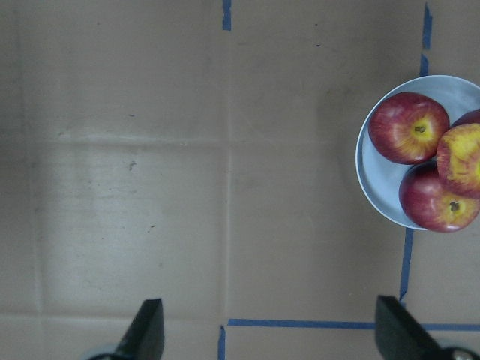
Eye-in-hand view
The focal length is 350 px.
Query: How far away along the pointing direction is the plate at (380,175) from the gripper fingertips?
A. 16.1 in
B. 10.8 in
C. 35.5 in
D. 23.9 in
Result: B.
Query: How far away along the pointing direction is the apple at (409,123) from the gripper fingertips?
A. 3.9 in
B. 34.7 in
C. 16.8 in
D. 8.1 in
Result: D.
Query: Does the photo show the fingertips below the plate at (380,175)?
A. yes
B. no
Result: A.
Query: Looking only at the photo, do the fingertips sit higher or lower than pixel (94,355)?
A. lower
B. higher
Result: B.
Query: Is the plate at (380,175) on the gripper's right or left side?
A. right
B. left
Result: A.
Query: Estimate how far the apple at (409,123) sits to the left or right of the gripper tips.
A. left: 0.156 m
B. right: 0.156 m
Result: B.
